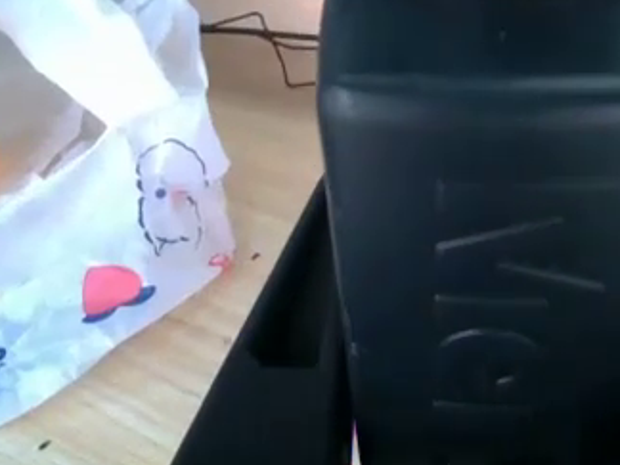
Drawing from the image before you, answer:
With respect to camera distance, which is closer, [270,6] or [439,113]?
[439,113]

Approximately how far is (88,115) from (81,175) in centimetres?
16.5

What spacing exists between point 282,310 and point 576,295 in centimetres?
4.4

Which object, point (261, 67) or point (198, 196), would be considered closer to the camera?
point (198, 196)

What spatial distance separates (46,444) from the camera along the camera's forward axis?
0.27m

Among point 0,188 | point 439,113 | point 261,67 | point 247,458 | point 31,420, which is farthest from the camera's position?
point 261,67

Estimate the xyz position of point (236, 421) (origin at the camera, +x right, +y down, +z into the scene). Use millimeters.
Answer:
(-8, 22, 76)

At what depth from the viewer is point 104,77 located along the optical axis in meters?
0.37

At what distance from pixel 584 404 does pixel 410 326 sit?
0.082 ft

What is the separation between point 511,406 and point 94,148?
0.28m

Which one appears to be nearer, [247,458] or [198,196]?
[247,458]

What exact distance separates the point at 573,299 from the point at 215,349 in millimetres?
260

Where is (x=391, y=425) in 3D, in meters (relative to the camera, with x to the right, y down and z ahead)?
(0.010, 0.024, 0.078)

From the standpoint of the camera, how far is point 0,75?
438 millimetres

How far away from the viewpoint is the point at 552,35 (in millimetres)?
48

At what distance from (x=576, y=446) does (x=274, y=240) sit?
0.990ft

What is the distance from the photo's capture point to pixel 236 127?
1.615 ft

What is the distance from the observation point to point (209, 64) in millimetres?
595

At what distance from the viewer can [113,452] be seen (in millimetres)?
264

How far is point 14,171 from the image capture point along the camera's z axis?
427 mm

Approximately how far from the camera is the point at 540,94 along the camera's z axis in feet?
0.15

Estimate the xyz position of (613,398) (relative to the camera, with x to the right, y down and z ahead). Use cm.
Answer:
(3.5, 2.0, 7.0)

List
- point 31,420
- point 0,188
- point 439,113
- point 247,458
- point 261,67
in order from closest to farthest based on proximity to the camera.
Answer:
point 439,113
point 247,458
point 31,420
point 0,188
point 261,67
